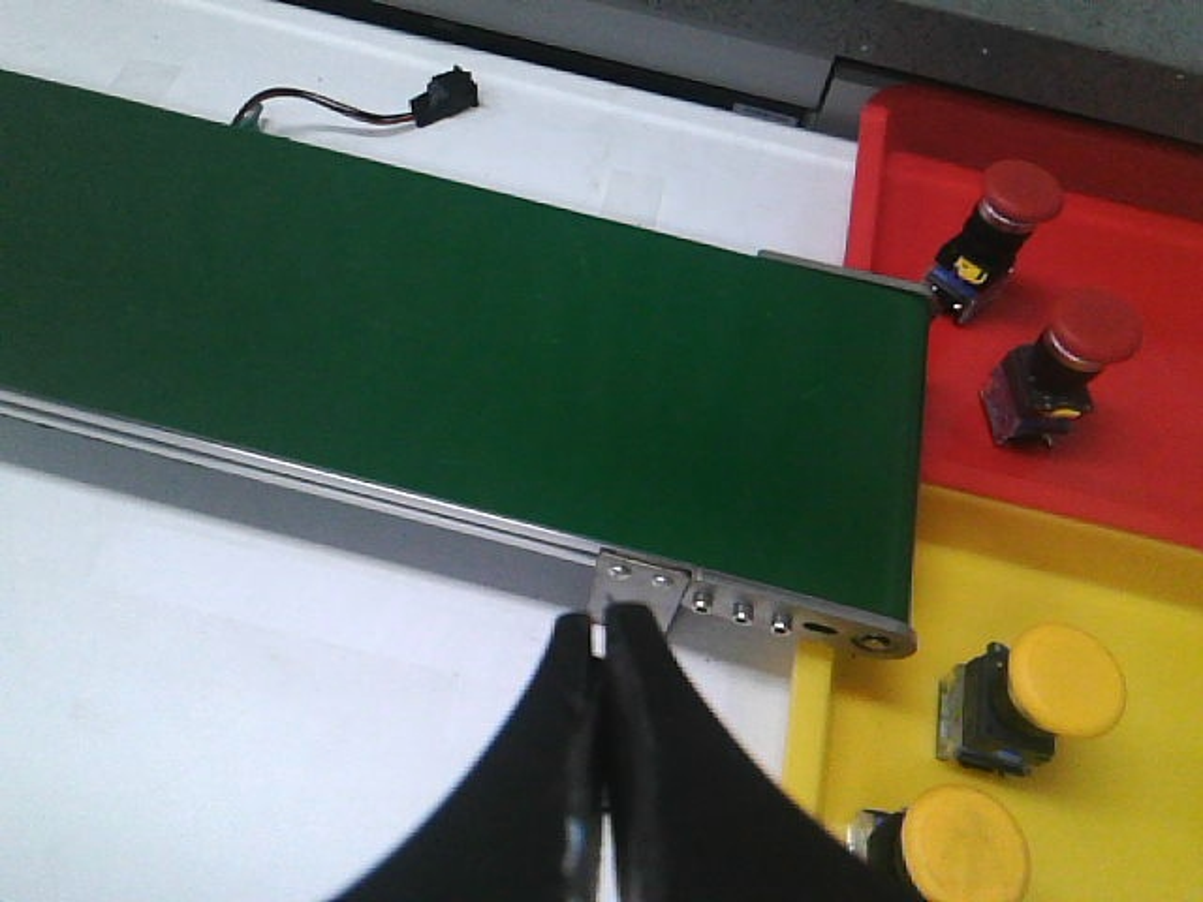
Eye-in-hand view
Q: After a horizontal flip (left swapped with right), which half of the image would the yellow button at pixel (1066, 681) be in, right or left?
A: left
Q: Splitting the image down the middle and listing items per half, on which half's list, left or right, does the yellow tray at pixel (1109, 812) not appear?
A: left
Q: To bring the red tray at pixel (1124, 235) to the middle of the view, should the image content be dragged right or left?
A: left
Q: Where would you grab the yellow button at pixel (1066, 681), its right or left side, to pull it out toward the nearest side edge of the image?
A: right
